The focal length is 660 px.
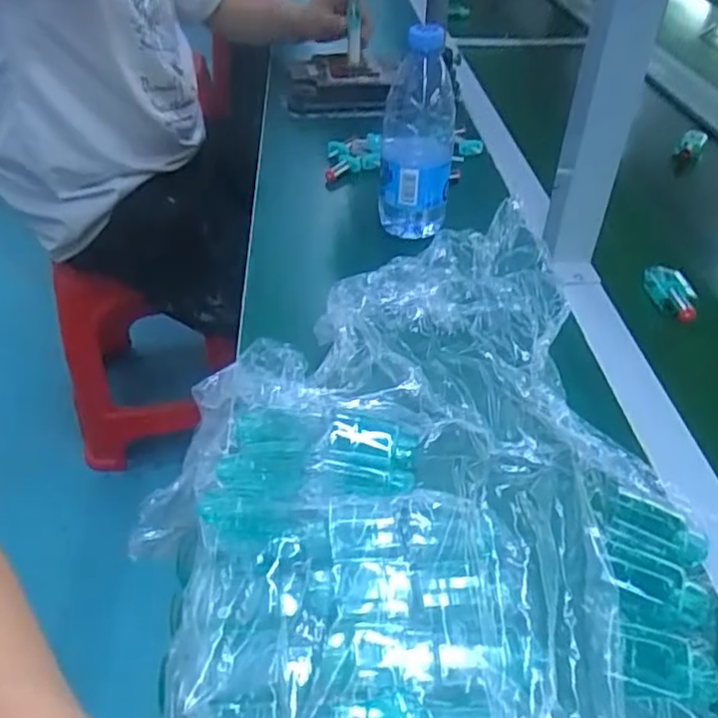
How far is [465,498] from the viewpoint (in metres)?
0.409

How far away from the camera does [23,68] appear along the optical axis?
848 millimetres

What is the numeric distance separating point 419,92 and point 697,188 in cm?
95.2

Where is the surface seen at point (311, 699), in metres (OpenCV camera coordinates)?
(-0.024, 0.171, 0.329)

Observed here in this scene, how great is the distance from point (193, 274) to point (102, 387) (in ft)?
1.340

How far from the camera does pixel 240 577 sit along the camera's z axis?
0.354m

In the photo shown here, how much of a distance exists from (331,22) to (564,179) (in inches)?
22.14

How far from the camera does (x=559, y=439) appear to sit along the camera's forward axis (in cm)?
46.2

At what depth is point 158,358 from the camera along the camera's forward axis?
169.9cm

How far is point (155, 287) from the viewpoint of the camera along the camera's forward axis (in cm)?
104.3

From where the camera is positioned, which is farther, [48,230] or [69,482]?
[69,482]

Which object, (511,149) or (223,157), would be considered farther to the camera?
(511,149)

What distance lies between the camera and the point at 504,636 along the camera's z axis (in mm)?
352

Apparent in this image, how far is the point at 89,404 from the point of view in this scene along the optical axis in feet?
4.327

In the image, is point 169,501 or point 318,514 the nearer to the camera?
point 318,514

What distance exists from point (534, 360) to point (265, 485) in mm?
222

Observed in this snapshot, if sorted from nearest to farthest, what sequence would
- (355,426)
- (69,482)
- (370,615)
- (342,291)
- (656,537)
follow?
(370,615)
(656,537)
(355,426)
(342,291)
(69,482)

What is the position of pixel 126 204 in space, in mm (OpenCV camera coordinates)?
(-359, -238, 1011)

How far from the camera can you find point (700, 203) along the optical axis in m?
1.344

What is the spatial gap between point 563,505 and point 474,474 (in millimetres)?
62

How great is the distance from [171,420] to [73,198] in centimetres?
47.2

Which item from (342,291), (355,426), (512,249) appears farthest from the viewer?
(512,249)

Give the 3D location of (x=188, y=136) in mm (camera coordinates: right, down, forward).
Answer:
(-269, -353, 1038)
